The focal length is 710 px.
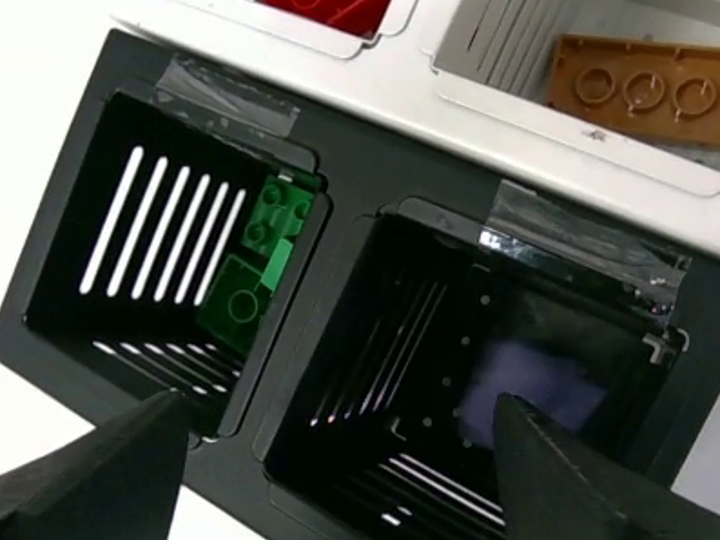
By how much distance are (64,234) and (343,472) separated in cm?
10.9

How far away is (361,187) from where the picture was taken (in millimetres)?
177

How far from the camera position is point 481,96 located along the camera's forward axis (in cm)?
16.8

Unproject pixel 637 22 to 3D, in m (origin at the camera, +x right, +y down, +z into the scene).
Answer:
(0.099, -0.088, 0.258)

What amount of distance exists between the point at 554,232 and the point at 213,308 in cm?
16.4

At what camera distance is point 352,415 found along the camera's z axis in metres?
0.22

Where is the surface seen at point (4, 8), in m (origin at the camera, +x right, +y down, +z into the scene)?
(-0.199, -0.146, 0.407)

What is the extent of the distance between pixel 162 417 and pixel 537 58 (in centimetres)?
17.9

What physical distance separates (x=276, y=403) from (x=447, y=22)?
0.10 meters

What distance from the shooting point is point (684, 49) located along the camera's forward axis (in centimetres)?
23.9

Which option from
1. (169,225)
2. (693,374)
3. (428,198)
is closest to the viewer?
(693,374)

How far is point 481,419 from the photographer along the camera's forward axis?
0.861 ft

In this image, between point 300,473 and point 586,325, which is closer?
point 300,473

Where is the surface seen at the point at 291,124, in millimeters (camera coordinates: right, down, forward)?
(-18, -37, 186)

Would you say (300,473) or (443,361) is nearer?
(300,473)

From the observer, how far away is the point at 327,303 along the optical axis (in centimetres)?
17.6

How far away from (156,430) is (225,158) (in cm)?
15.1

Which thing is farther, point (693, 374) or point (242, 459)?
point (242, 459)

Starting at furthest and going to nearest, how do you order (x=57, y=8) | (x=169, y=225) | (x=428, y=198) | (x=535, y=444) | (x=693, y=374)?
1. (x=57, y=8)
2. (x=169, y=225)
3. (x=428, y=198)
4. (x=693, y=374)
5. (x=535, y=444)

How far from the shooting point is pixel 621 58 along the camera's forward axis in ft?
0.82

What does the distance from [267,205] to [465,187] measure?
0.431 ft

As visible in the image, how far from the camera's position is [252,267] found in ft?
0.91

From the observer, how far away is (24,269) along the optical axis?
213 mm
